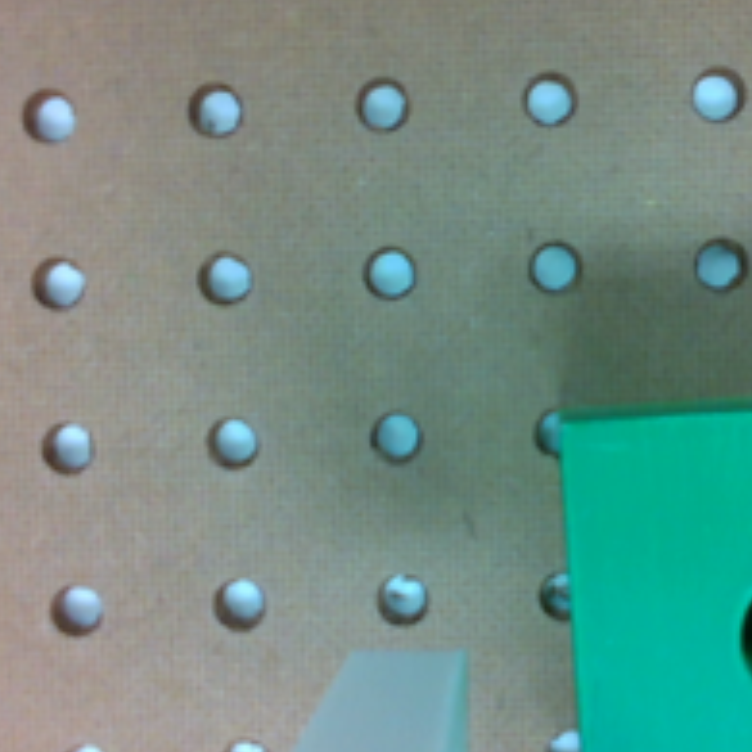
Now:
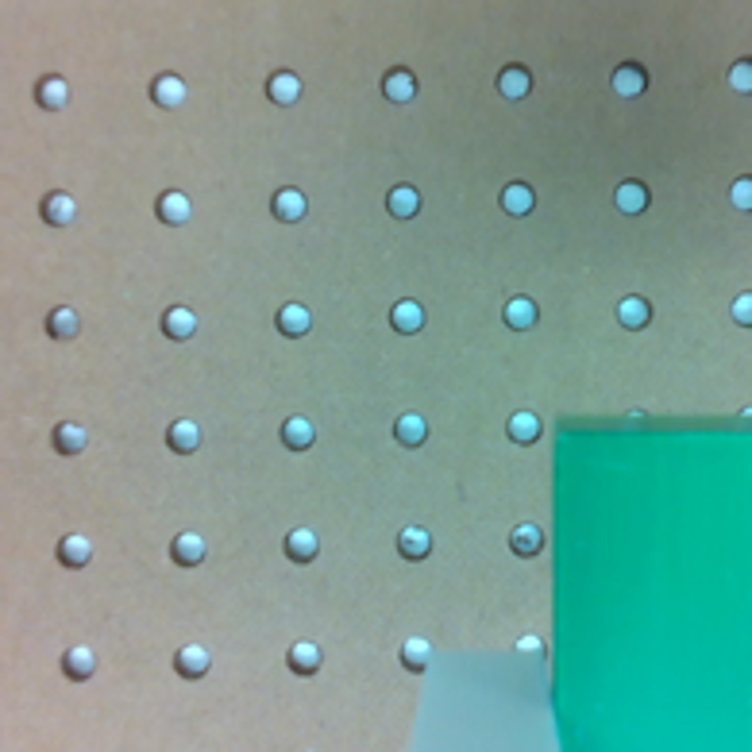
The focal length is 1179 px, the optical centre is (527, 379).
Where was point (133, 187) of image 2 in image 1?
out of view
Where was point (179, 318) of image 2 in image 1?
[61, 276]
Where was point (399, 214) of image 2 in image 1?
[378, 123]
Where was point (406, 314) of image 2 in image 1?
[390, 269]
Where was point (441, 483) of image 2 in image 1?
[441, 515]
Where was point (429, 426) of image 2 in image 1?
[424, 432]
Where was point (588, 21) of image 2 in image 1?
out of view
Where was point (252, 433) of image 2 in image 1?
[168, 443]
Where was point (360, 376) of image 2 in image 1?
[323, 359]
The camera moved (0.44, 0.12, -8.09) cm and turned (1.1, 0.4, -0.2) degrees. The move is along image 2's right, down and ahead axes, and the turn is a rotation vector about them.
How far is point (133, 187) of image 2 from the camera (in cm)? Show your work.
Match in image 1: out of view, so can't triangulate
Depth ≈ 26.0 cm
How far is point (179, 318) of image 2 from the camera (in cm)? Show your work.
Match in image 1: (61, 276)
Lens distortion: small
Corrected for the turn = (61, 276) rotated by (-1.1, -0.4, 0.2) degrees = (52, 297)
Shift in x = 52 - 179 = -127 px
Pixels from centre = 52 - 527 = -475 px
Depth = (focal length × move right - pixels from centre × move ahead) / shift = (1179 × 0.44 - (-475) × (-8.09)) / (-127) = (518.76 - 3842.75) / (-127) = -3323.99 / (-127) = 26.2 cm
